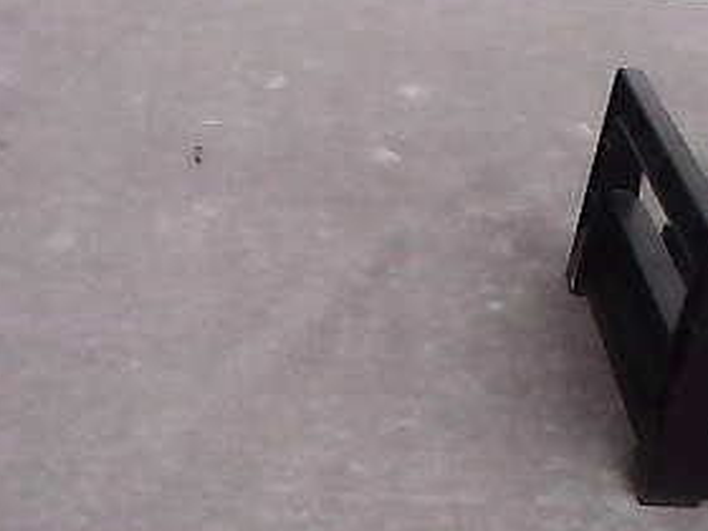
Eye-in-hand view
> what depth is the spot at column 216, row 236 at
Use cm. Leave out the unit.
41.3
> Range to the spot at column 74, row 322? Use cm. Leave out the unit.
35.8
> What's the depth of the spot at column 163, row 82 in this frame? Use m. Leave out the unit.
0.527
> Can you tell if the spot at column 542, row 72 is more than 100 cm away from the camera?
No
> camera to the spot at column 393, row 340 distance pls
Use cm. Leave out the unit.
36.6
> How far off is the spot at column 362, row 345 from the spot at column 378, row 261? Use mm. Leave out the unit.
53
